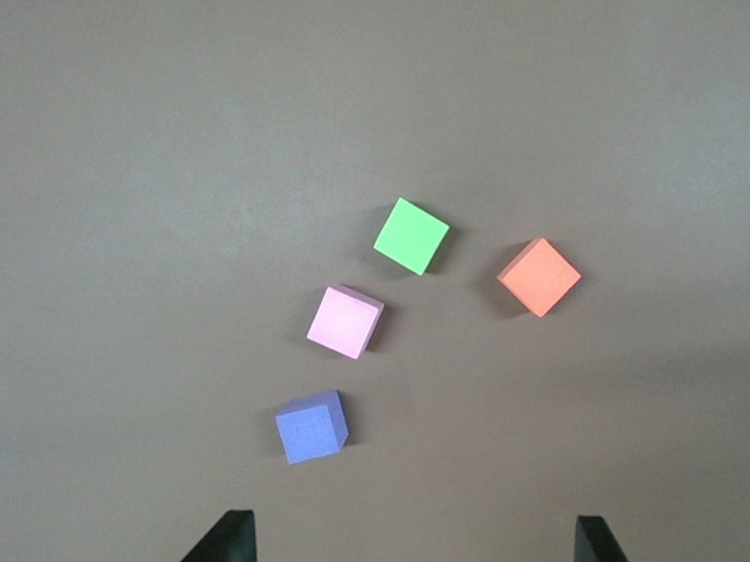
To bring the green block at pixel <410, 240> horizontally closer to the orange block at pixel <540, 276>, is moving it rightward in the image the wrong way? no
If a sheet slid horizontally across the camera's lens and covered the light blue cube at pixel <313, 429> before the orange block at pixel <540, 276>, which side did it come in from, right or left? left
